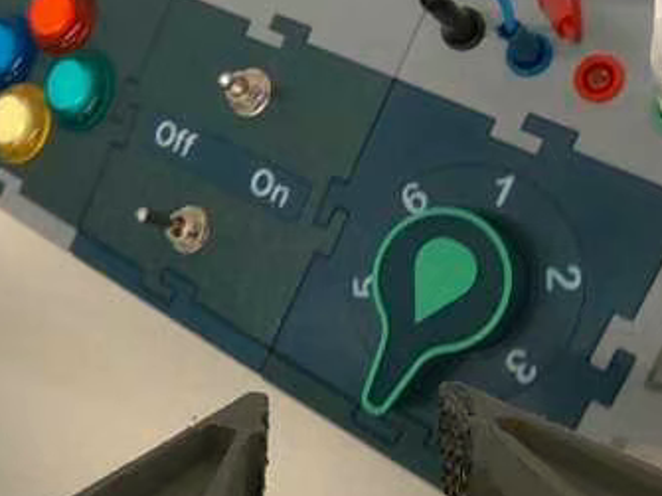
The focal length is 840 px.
<question>Can you tell how far pixel (x=514, y=111) is from the camera?
(a) 15.9 cm
(b) 25.4 cm</question>
<answer>b</answer>
<question>In this picture, how far from the camera is pixel (x=103, y=303)?
(a) 9.5 cm
(b) 43.2 cm
(c) 20.2 cm
(d) 4.4 cm</question>
<answer>b</answer>
<question>Please estimate how far pixel (x=289, y=299) lies from pixel (x=514, y=111).
(a) 5.2 cm
(b) 9.4 cm</question>
<answer>b</answer>
<question>Is pixel (x=149, y=346) more remote from the camera than pixel (x=338, y=143)?
(a) Yes
(b) No</question>
<answer>a</answer>
